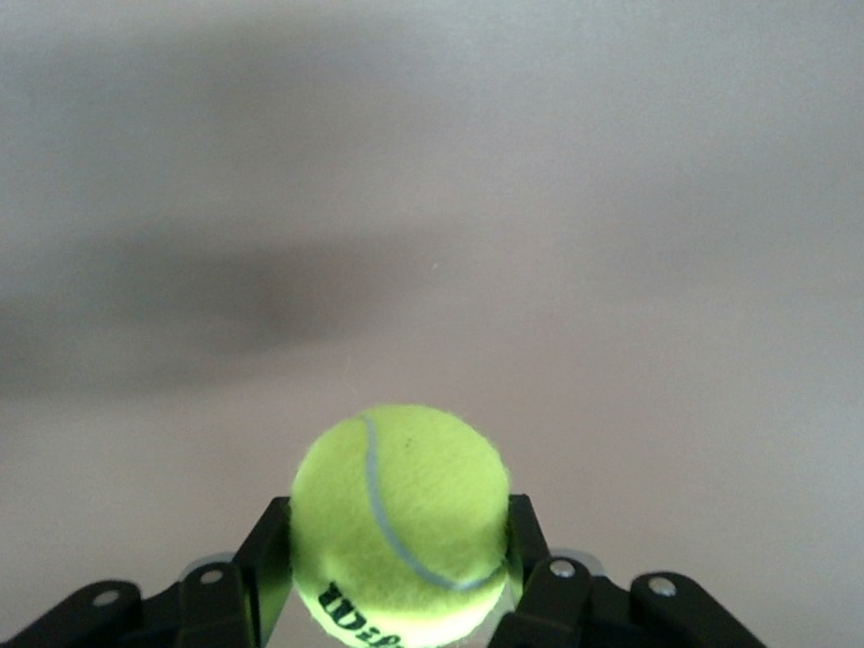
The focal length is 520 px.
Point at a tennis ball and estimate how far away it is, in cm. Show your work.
Location: (400, 492)
Endpoints: (290, 526), (505, 526)
Size in the image = 505 − 290 = 215 px
True size ≈ 5.6 cm
Depth = focal length × true size / size in the image = 520 × 5.6 / 215 = 13.5 cm
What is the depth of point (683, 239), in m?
0.350
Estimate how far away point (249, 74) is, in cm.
27.7
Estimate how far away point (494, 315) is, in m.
0.365
